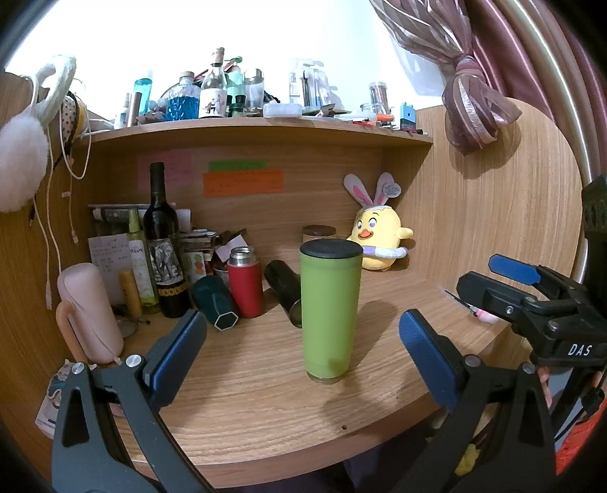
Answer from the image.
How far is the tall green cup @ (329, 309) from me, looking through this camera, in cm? Approx. 22.7 cm.
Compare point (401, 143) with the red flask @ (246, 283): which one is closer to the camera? The red flask @ (246, 283).
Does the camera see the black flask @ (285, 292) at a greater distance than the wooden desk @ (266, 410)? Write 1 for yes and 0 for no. 1
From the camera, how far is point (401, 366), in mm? Approx. 280 mm.
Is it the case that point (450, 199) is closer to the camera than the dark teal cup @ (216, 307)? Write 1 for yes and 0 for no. 0
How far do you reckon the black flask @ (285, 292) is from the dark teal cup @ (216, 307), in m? Approx. 0.125 m.
